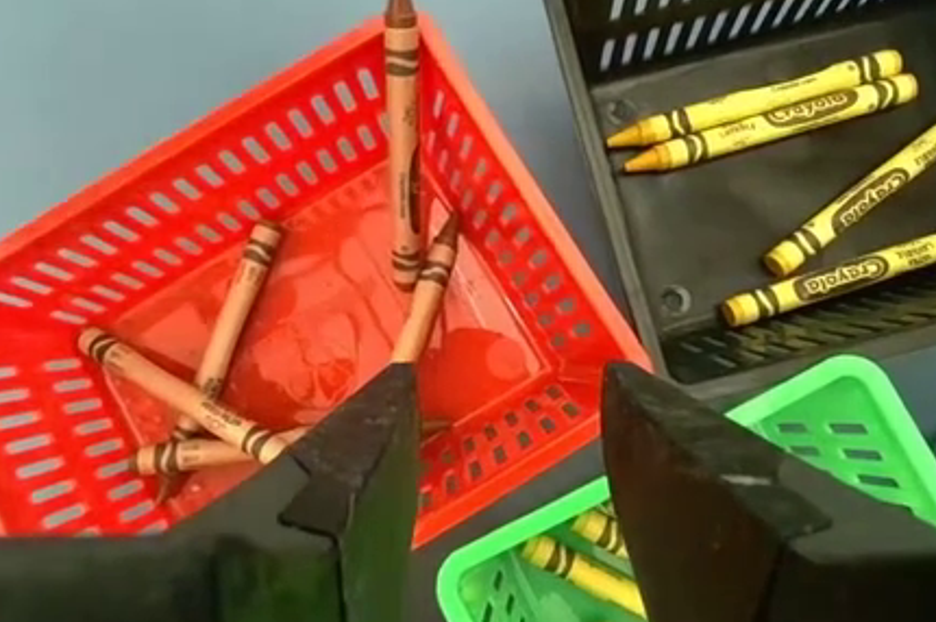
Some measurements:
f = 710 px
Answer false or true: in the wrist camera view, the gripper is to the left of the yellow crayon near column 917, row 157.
True

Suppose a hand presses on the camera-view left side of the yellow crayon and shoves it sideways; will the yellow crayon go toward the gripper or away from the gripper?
Away from the gripper

